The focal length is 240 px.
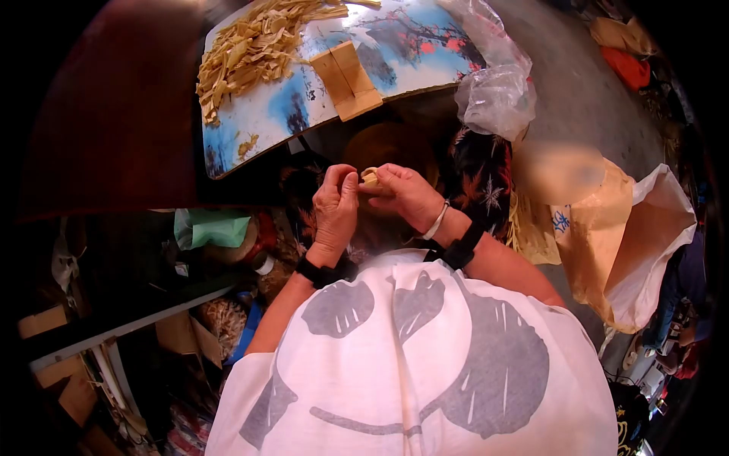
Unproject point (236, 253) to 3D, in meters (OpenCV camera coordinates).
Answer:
(-0.481, 0.021, 0.788)

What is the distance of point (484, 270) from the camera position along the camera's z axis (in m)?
0.291

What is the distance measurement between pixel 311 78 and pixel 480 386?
492 millimetres

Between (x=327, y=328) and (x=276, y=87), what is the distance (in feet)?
1.420

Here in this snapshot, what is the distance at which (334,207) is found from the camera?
1.046 feet

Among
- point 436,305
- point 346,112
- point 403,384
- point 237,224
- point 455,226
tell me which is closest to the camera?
point 403,384

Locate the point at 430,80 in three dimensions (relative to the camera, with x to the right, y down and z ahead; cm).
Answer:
(11.1, -28.1, 30.7)

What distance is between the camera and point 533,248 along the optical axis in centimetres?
62.6

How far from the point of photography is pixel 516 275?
27.1 centimetres

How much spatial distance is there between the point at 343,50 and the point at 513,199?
628 mm

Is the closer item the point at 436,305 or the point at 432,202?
the point at 436,305

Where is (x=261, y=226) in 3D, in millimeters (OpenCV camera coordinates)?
(-396, -84, 846)

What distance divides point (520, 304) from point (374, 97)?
0.348 metres

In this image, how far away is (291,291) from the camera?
32.2 cm

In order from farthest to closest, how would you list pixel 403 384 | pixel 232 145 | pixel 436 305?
pixel 232 145, pixel 436 305, pixel 403 384

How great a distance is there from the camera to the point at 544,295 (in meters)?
0.247

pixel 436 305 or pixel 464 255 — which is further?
pixel 464 255

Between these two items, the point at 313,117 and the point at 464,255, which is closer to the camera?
the point at 464,255

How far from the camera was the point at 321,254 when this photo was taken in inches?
13.05

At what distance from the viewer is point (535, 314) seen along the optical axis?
17.2 centimetres

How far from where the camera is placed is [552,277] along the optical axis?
0.720 metres

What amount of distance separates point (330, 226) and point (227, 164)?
267 millimetres

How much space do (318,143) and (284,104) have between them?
456mm
